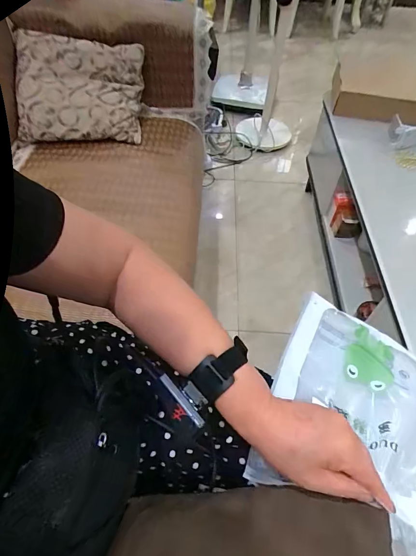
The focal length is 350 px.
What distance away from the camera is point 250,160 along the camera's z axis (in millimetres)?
1751

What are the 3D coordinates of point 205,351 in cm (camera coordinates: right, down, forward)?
(-0.2, 7.3, 34.7)

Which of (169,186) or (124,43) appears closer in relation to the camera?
(169,186)

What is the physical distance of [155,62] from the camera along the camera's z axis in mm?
1036

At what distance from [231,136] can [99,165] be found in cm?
92.8

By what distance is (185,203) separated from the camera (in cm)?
87.8

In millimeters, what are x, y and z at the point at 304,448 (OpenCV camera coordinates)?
(85, 150, 305)

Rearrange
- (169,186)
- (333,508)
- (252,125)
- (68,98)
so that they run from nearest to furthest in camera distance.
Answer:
(333,508)
(169,186)
(68,98)
(252,125)

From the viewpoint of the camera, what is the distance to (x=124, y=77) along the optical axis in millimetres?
1050

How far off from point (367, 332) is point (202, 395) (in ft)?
0.95

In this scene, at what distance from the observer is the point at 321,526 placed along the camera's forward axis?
320 millimetres

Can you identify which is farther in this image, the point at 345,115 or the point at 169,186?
the point at 345,115

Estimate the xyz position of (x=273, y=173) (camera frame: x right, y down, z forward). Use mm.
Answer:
(315, -503, 1669)

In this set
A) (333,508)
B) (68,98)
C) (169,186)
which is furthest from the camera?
(68,98)

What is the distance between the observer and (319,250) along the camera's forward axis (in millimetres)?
1473

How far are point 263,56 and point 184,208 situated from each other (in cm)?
200.1

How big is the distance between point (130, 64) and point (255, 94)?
117.5 centimetres

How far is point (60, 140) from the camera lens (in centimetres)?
103.9

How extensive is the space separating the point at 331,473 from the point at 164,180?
2.672 ft

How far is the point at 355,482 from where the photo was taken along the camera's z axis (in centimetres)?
31.1

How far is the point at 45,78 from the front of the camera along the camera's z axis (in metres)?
1.00

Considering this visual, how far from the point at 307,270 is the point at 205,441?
3.765 ft

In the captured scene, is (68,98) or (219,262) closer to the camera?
(68,98)
